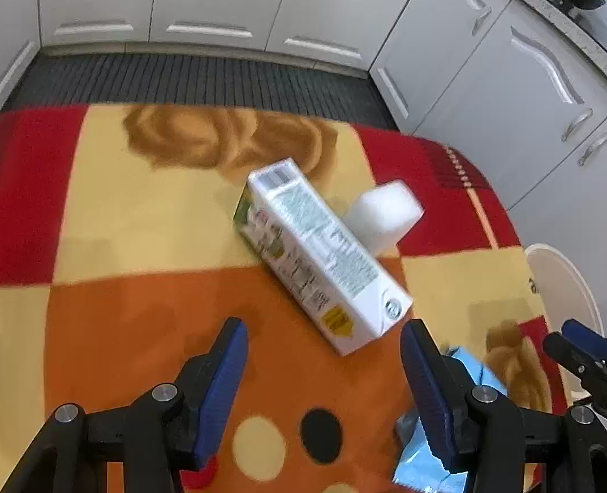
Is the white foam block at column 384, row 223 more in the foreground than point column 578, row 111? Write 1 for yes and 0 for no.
1
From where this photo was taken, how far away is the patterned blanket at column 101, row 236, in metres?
Its depth is about 0.210 metres.
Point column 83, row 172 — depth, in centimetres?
Roughly 22.7 centimetres from the viewpoint.
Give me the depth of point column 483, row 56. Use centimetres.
It's roughly 80.3 centimetres from the lens.
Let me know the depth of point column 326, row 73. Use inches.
I'd say 54.1 inches.
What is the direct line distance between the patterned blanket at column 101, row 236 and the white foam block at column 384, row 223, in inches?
About 7.4 inches, straight-line.
